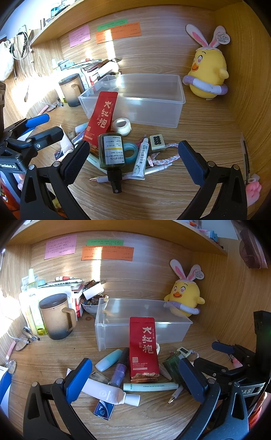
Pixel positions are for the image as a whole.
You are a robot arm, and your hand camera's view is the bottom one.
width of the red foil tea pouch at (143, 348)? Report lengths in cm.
5.1 centimetres

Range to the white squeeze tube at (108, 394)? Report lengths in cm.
14.3 centimetres

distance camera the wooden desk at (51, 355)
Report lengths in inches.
7.7 inches

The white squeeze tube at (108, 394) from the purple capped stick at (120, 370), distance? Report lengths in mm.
52 millimetres

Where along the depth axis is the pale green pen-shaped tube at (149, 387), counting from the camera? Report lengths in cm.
16.8 centimetres

